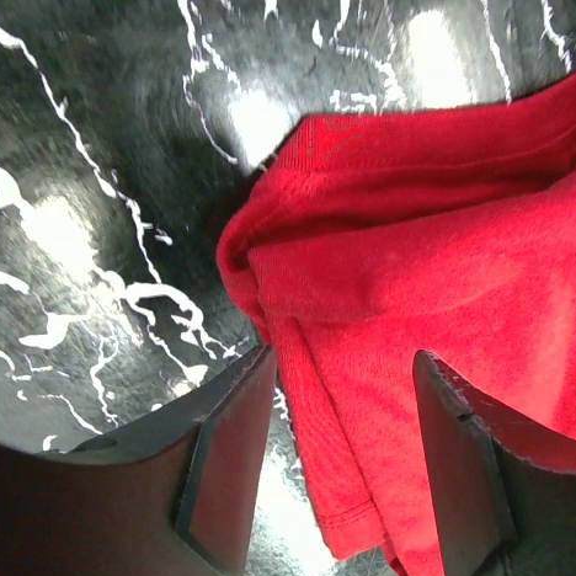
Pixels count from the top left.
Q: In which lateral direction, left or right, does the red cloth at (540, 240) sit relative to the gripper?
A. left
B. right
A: B
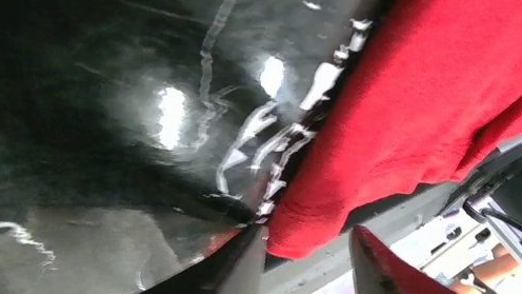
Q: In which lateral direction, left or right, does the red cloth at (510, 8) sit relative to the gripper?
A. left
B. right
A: B
